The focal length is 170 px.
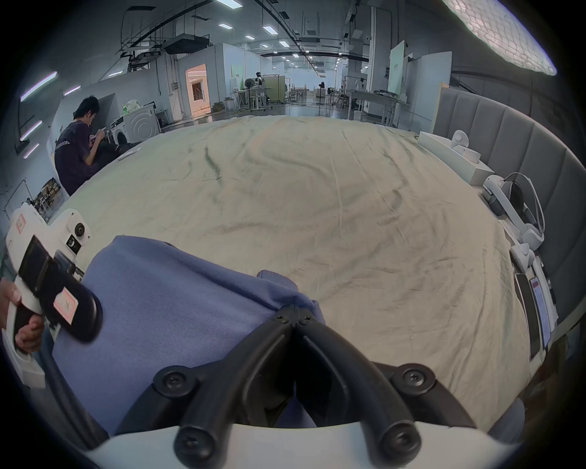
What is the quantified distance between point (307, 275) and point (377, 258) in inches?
3.01

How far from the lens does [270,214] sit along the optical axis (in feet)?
0.694

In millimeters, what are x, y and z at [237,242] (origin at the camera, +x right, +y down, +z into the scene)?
(-59, 8, 179)

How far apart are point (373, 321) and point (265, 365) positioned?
0.341 ft

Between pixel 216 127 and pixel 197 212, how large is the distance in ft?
2.153

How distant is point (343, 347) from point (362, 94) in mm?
3325

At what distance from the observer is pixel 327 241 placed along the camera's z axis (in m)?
0.182

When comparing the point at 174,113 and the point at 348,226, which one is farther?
the point at 174,113

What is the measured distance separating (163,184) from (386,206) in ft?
1.331

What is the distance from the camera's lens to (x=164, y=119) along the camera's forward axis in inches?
185.42

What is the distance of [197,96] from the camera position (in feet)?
16.219

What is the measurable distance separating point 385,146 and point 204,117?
261.16 inches

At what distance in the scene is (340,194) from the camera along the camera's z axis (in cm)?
24.4

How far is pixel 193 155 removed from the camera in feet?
1.247

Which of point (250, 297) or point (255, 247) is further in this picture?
point (255, 247)

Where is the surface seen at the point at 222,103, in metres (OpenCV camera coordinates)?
(-2.613, -4.907, 4.947)

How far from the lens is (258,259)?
165 mm

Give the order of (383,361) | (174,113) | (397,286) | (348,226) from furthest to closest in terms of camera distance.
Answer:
(174,113), (348,226), (397,286), (383,361)

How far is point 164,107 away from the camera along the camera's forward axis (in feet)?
14.477

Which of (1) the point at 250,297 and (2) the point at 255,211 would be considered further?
(2) the point at 255,211

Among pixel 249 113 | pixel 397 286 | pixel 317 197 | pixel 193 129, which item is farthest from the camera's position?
pixel 249 113

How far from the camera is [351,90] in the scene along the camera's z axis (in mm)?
2104

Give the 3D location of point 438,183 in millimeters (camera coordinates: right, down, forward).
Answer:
(336, -119, 299)
